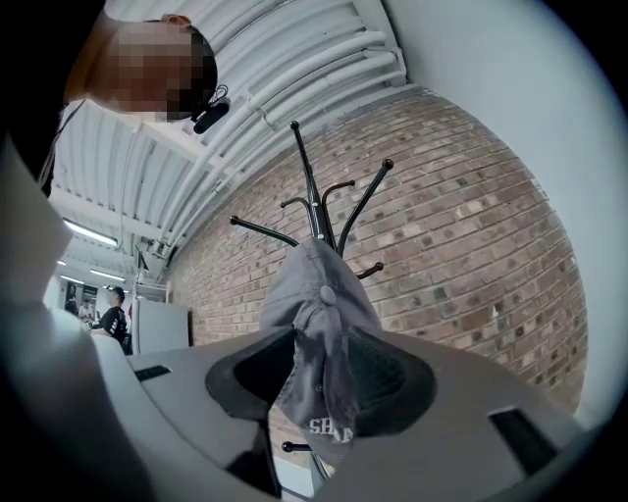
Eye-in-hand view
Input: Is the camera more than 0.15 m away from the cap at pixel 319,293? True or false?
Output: False
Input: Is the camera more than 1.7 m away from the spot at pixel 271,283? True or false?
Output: False
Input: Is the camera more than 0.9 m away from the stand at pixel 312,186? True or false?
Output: False
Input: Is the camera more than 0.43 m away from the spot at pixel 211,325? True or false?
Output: True
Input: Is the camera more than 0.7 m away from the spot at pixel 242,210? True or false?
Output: True
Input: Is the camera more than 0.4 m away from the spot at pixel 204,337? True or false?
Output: True
